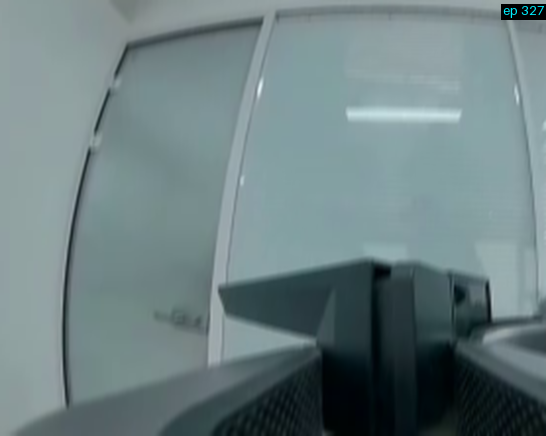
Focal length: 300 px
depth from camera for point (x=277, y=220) roughly 1.052m
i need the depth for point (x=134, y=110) roughly 1.436m
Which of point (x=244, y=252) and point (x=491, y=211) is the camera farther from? point (x=244, y=252)
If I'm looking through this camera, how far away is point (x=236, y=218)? roughly 1.106m
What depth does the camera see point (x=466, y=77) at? roughly 0.866m
